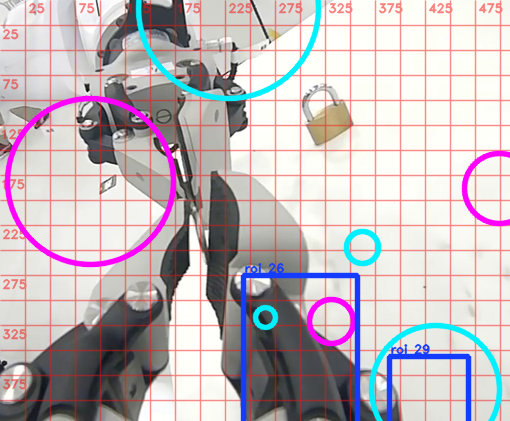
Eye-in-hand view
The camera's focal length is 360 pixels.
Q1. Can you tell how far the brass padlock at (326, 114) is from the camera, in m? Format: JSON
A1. {"estimate_m": 0.391}

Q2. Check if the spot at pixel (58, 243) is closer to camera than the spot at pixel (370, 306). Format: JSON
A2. {"estimate": false}

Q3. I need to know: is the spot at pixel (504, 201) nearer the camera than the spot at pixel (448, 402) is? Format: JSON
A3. {"estimate": false}

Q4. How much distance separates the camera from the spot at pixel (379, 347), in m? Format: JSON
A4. {"estimate_m": 0.252}

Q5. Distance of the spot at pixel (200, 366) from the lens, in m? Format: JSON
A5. {"estimate_m": 0.300}

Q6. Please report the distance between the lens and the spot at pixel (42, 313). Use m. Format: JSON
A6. {"estimate_m": 1.676}

